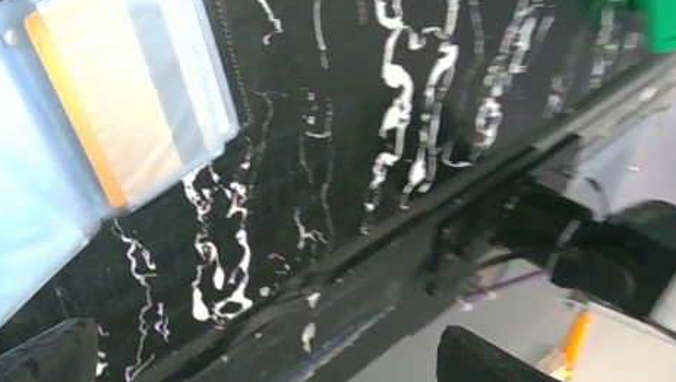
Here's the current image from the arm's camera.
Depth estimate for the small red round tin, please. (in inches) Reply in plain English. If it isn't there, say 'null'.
null
Find the orange card and give the pixel. If it isn't there, say 'null'.
104,98
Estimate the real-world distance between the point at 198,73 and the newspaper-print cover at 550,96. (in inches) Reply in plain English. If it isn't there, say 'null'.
null
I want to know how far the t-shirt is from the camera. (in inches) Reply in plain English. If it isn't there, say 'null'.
null
